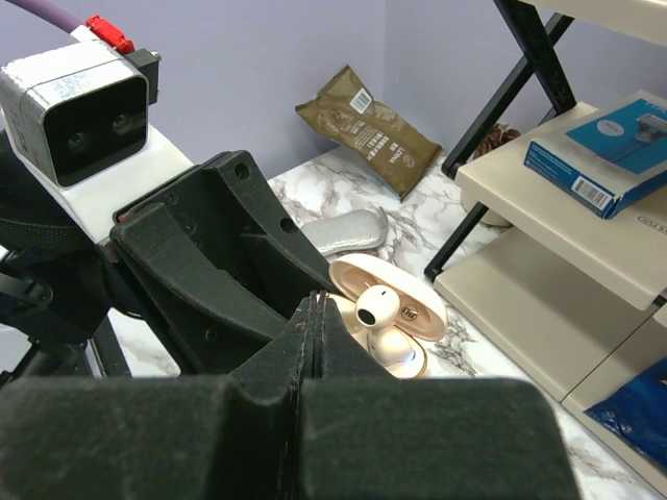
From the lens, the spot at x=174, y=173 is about 0.182 meters away.
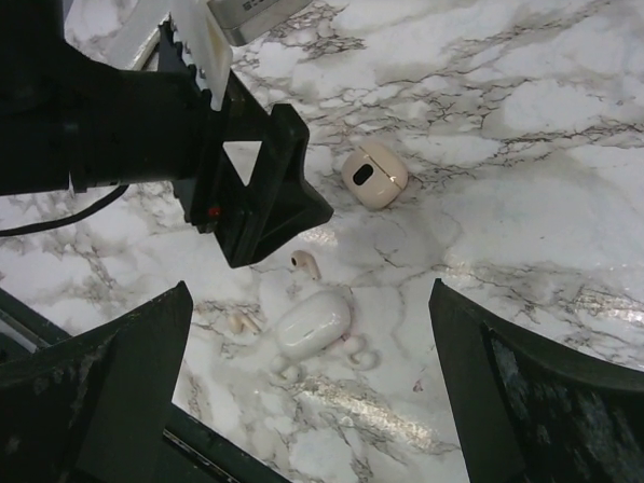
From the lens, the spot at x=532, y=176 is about 0.302 meters away.
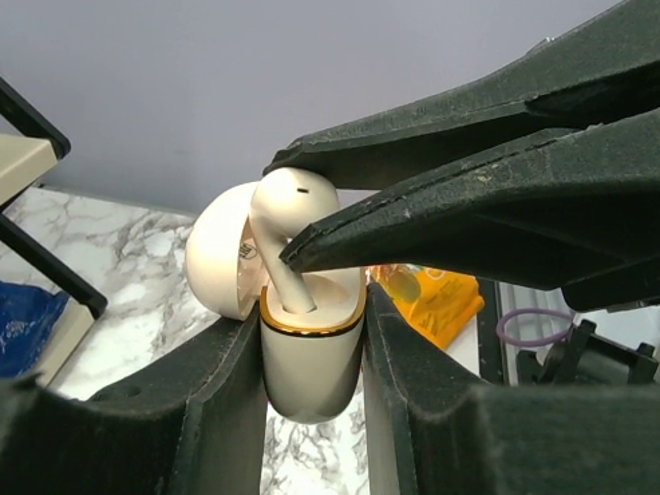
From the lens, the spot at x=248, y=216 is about 0.105 meters away.
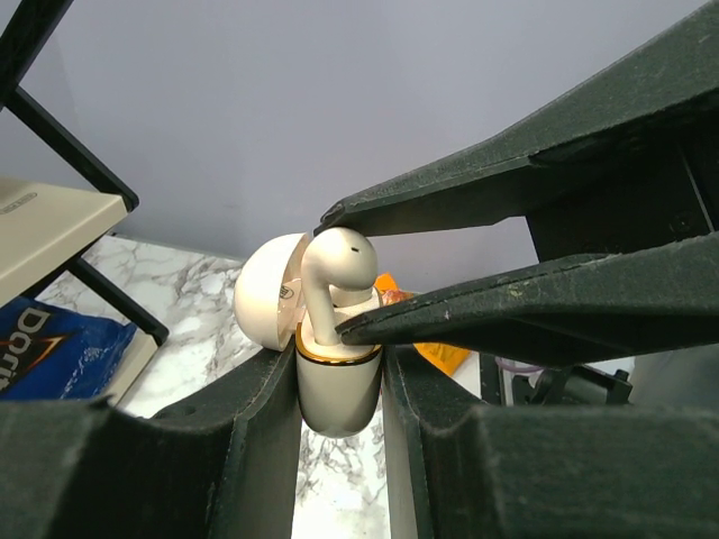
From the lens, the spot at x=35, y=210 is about 0.421 meters away.
